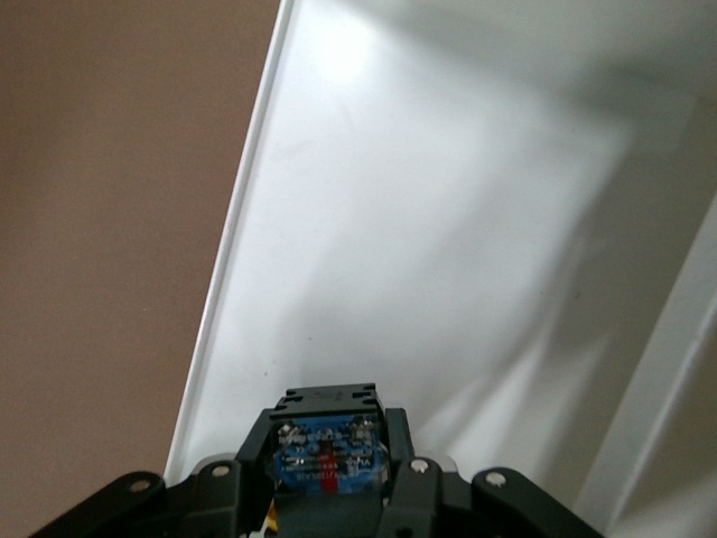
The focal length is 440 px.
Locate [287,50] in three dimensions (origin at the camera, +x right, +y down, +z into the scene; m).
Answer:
(-0.026, -0.077, 0.152)

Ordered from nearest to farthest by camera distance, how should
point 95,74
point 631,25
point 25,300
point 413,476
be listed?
point 413,476 → point 631,25 → point 95,74 → point 25,300

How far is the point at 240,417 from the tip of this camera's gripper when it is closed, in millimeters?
41

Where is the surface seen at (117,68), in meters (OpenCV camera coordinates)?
(-0.130, -0.108, 0.229)

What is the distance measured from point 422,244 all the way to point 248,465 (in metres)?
0.095

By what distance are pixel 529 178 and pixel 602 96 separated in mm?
37

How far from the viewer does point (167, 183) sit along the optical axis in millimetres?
238

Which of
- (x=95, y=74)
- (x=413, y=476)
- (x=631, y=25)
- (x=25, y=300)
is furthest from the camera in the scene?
(x=25, y=300)

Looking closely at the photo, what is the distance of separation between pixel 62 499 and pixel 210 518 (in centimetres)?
25.6

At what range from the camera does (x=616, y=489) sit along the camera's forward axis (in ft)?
0.476

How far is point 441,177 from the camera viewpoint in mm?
159

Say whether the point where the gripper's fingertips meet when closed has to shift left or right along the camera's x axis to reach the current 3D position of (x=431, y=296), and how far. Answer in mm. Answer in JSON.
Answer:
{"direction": "right", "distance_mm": 38}

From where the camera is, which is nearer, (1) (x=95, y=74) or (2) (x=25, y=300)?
(1) (x=95, y=74)

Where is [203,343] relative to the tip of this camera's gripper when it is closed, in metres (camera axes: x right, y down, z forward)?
(-0.052, -0.031, 0.008)

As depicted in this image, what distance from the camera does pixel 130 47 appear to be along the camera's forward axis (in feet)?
0.747

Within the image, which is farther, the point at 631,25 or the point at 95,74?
the point at 95,74

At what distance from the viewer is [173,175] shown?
238 millimetres

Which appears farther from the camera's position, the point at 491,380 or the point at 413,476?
the point at 491,380

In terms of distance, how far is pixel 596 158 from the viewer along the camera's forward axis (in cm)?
15.6

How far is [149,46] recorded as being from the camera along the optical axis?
0.747 ft

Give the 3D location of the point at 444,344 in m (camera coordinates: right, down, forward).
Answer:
(0.033, 0.029, 0.170)

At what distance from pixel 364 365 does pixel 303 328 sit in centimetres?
2.9

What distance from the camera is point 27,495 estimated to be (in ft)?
0.888

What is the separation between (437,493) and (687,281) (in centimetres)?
11.9

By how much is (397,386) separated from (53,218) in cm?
21.3

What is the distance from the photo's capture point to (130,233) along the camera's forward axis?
24.2cm

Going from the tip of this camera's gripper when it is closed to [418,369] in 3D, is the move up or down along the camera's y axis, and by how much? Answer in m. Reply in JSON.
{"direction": "up", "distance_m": 0.021}
